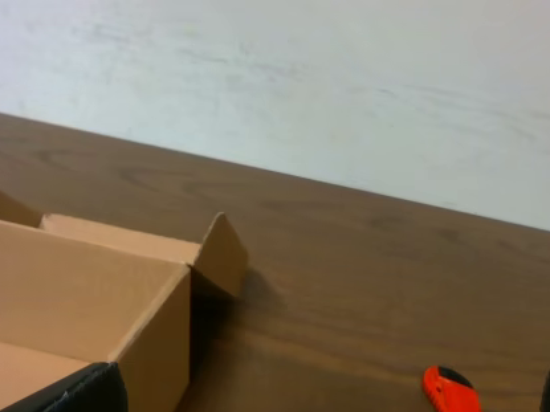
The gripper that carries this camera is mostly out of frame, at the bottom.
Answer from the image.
Query: Could you tell me how far to the left or right the box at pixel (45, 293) is from the fingers, in centimeters? A rough figure will do.
Result: Left 18 cm
Query: Compute the distance along the gripper's forward axis from the finger tips to the box. I need it in centimeters. A rough figure will do.
Result: 16 cm
